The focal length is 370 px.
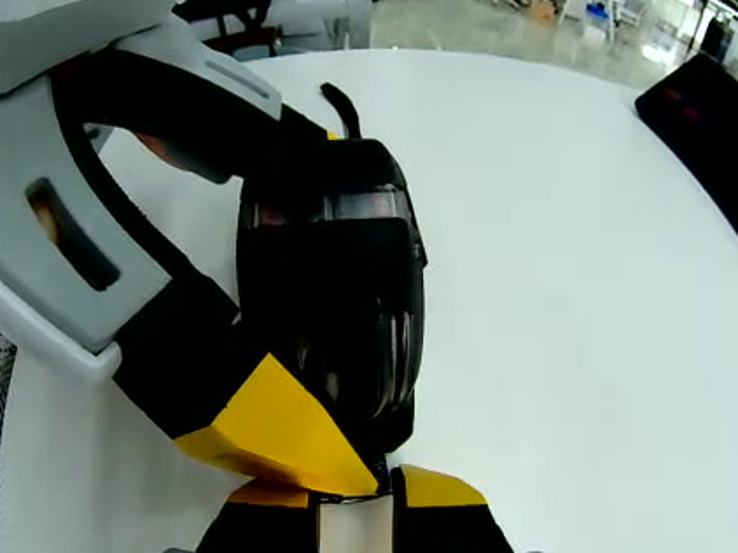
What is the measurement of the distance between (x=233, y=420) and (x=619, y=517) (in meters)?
0.17

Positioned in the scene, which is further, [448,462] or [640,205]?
[640,205]

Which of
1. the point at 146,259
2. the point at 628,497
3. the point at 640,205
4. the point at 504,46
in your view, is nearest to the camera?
the point at 146,259

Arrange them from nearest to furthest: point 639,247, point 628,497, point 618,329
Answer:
point 628,497
point 618,329
point 639,247

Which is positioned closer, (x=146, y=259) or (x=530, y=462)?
(x=146, y=259)

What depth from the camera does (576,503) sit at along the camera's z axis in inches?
4.66

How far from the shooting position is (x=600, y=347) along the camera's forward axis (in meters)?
0.16

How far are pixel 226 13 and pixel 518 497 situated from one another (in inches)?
39.41

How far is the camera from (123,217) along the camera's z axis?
0.06 metres

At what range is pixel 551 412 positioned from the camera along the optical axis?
14.2cm

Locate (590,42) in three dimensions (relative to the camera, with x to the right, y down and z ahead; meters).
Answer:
(2.164, -2.277, 2.601)

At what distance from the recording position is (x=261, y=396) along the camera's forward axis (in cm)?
6.7

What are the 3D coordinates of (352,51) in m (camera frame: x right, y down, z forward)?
(-0.017, -0.247, 0.354)

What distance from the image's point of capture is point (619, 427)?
0.448 feet

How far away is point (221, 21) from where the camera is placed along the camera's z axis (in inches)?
27.32

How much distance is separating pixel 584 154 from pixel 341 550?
1.005ft

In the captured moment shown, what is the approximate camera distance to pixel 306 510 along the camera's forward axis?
77 millimetres

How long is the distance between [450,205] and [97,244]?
0.18 m

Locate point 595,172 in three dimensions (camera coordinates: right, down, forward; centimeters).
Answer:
(17.5, -8.1, 24.0)

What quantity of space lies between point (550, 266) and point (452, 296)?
6.2 centimetres

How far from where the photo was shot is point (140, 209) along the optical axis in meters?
0.21

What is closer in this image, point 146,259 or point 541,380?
point 146,259

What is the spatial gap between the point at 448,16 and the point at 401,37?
2.784 feet
